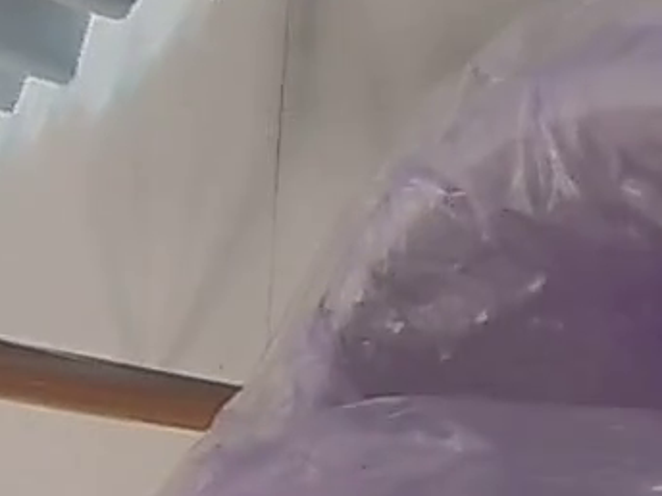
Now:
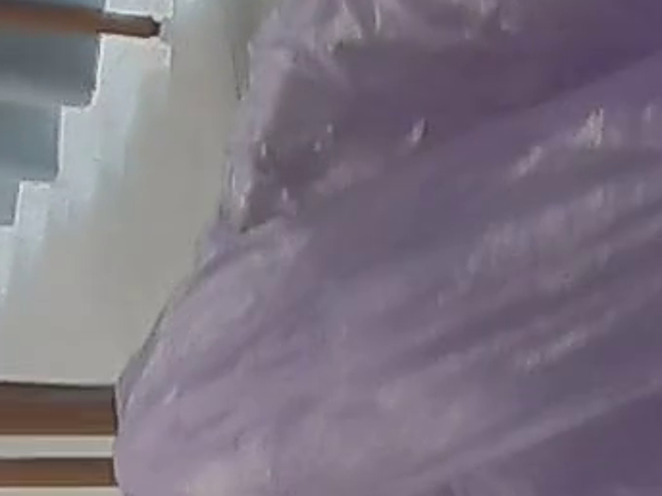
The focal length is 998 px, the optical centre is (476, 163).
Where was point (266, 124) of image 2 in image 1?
[394, 242]
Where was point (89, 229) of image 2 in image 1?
[91, 138]
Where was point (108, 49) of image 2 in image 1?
out of view
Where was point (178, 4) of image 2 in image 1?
out of view
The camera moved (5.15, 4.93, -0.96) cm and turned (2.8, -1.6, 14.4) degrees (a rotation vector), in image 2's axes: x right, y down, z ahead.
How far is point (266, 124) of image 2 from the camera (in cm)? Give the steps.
Same point in image 1: (394, 242)
Lens distortion: small
Corrected for the turn = (394, 242) rotated by (-2.8, 1.6, -14.4) degrees = (450, 305)
Disparity in x = 450 − 266 = 184 px
Pixels from centre = 450 − 476 = -26 px
Depth = (focal length × move right − pixels from centre × move ahead) / disparity = (998 × 5.15 − (-26) × (-0.96)) / 184 = (5139.7 − 24.96) / 184 = 5114.74 / 184 = 27.8 cm
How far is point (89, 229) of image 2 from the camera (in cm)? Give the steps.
Same point in image 1: (91, 138)
Lens distortion: too large to triangulate
Depth by eye ≈ 106.9 cm
